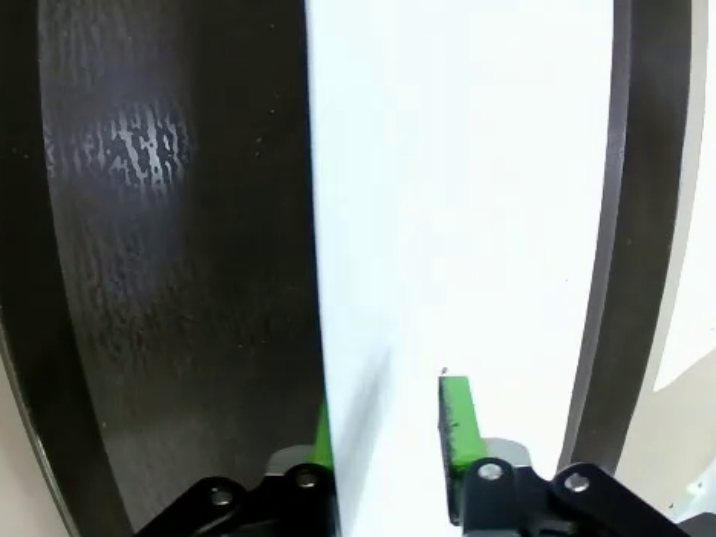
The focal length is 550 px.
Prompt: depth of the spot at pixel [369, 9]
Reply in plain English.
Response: Measured from the camera, the spot at pixel [369, 9] is 0.153 m away.

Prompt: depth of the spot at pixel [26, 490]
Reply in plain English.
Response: Measured from the camera, the spot at pixel [26, 490] is 0.154 m away.

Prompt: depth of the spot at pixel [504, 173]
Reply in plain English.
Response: Measured from the camera, the spot at pixel [504, 173] is 0.203 m away.

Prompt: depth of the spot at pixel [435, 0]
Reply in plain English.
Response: Measured from the camera, the spot at pixel [435, 0] is 0.170 m away.

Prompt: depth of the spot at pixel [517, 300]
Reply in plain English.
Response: Measured from the camera, the spot at pixel [517, 300] is 0.230 m away.

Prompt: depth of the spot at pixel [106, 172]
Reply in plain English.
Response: Measured from the camera, the spot at pixel [106, 172] is 0.137 m away.

